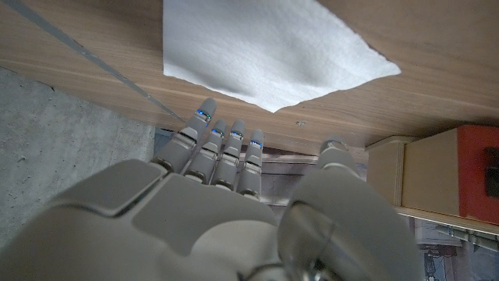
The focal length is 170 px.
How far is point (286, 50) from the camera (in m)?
0.12
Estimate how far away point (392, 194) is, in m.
0.27
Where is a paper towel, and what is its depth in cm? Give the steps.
Location: (270, 51)
Endpoints: (164, 56), (382, 56)
Span in the image = 382 - 164 = 218 px
Actual span ≈ 16.7 cm
Depth = focal length · actual span / span in the image = 170 · 16.7 / 218 = 13.0 cm
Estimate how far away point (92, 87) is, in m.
0.30
